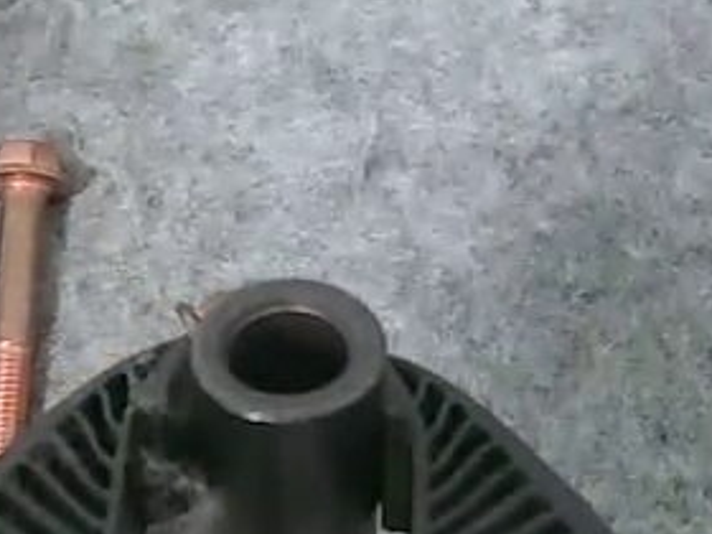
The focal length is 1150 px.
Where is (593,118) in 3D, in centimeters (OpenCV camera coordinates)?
(5.1, -3.2, 24.6)

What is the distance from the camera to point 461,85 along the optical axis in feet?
0.832

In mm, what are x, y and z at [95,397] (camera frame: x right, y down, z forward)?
(-27, 13, 119)

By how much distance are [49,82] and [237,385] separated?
0.586 feet

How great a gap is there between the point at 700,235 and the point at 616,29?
51mm

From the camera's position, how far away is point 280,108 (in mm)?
258

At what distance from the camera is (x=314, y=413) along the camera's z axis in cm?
10.9

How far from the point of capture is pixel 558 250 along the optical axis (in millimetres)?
237

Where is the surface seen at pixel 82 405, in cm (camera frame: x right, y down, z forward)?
(-2.7, 1.4, 11.7)

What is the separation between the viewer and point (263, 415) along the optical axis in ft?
0.356

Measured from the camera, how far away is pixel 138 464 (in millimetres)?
113

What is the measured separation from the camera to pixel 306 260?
9.62 inches

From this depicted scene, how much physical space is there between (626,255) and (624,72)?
1.66 inches

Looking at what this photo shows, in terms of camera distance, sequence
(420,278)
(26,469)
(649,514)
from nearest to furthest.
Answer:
(26,469) → (649,514) → (420,278)

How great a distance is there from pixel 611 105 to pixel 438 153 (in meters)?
0.038

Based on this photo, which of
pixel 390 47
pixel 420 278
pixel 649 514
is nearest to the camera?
pixel 649 514

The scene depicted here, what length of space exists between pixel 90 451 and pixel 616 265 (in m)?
0.147

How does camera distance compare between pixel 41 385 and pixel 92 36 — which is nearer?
pixel 41 385

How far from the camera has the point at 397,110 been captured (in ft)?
0.832

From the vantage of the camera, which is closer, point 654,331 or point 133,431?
point 133,431

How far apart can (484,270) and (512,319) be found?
0.038 feet

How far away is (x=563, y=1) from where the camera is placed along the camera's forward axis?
10.13 inches

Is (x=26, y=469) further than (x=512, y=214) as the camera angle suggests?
No
